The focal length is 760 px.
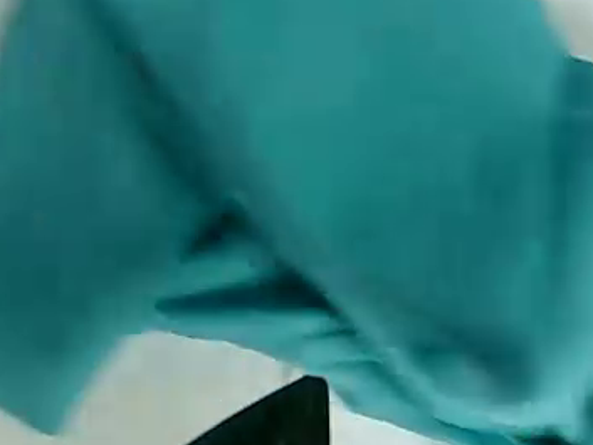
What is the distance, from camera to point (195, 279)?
0.186 metres

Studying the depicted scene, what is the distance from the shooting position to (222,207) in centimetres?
18.6

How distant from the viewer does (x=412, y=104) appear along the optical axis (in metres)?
0.191

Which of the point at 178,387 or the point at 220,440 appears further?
the point at 178,387

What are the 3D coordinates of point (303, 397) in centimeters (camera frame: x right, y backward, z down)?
(0.1, -12.3, 2.9)

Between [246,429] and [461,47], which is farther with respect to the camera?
[461,47]

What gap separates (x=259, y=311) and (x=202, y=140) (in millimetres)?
44

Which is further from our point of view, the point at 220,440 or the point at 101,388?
the point at 101,388

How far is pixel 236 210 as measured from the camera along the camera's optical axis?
0.611ft

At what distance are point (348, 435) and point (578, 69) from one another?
0.382 feet

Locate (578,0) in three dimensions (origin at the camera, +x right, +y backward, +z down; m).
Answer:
(0.083, -0.227, -0.065)

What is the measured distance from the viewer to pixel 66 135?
0.186m

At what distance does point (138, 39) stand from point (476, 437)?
134 mm

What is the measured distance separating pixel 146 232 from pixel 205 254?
0.58 inches

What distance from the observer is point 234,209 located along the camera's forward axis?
0.186m

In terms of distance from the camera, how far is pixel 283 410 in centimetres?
12.0

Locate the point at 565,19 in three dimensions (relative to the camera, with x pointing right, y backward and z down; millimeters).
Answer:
(79, -224, -59)

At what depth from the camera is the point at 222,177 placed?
0.605 feet

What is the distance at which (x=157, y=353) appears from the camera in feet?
0.668

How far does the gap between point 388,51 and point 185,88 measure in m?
0.050

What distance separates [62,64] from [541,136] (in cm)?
11.8
